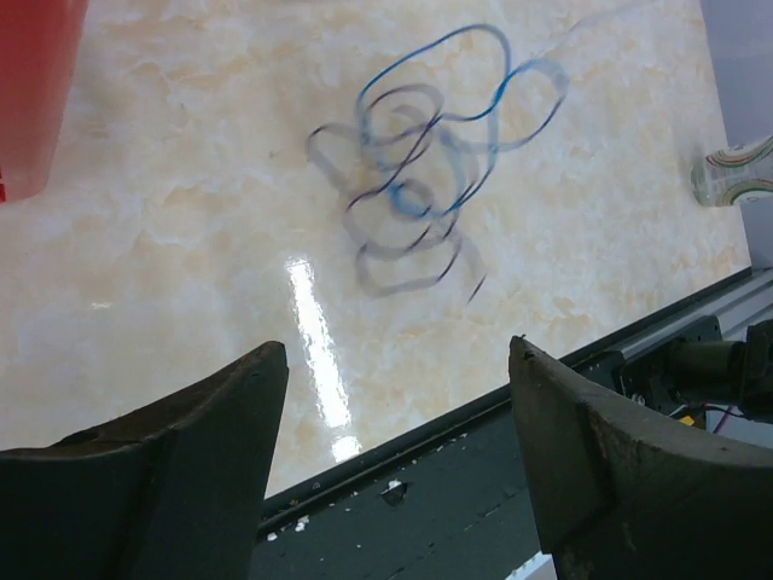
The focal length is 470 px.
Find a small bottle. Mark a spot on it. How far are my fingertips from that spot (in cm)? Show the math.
Where the fingertips would meet: at (395, 351), depth: about 14.9 cm
Small bottle: at (733, 175), depth: about 50.9 cm
Ahead = object depth - fingertip depth = 50.9 - 14.9 = 36.0 cm
Right of the fingertips: about 37.2 cm
Down from the fingertips: about -14.5 cm
Total distance = sqrt(ahead^2 + right^2 + down^2) = sqrt(36.0^2 + 37.2^2 + (-14.5)^2) = 53.8 cm
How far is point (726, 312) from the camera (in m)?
0.570
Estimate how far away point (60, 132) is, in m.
0.230
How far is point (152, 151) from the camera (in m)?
0.252
